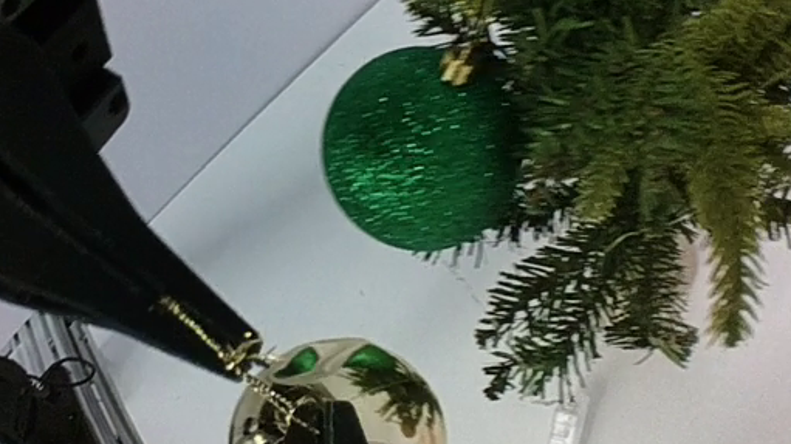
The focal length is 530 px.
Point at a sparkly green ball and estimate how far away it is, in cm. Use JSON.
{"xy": [418, 147], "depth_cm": 16.8}
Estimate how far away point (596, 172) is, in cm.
14.6
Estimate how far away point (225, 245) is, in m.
0.60
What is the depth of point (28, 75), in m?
0.09
